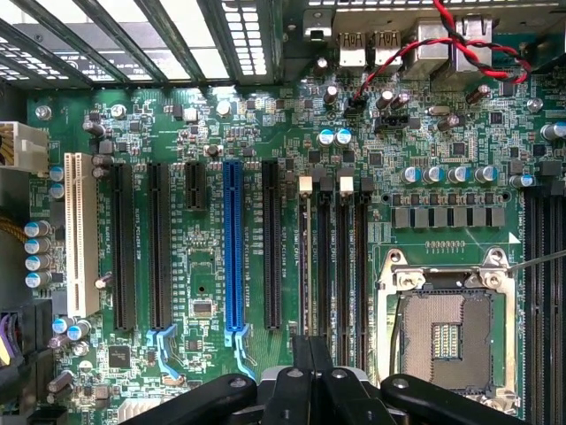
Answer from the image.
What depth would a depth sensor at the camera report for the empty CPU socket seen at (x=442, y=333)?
0.191 m
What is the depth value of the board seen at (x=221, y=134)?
0.193 m
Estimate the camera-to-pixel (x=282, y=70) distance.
0.179 m
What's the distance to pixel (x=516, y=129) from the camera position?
0.191 m
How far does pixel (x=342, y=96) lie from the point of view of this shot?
0.191 m
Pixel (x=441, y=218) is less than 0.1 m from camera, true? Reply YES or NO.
NO
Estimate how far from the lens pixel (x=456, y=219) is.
0.187 m
